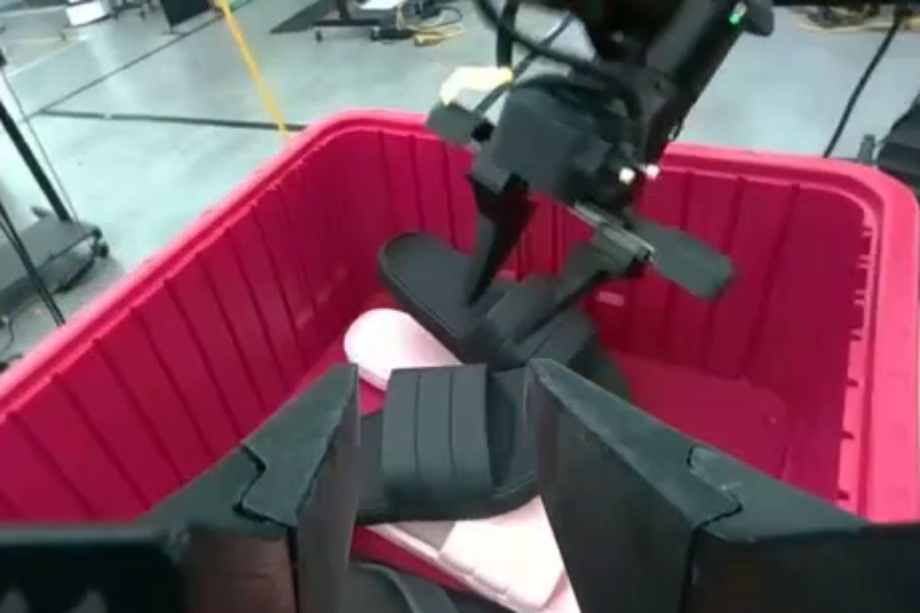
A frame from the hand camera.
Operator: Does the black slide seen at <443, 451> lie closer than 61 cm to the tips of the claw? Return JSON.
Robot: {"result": true}
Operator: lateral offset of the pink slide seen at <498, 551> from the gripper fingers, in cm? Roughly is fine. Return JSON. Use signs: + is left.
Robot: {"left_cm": -6}
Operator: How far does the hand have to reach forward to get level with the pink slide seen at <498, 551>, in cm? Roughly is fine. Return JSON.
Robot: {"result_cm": 23}
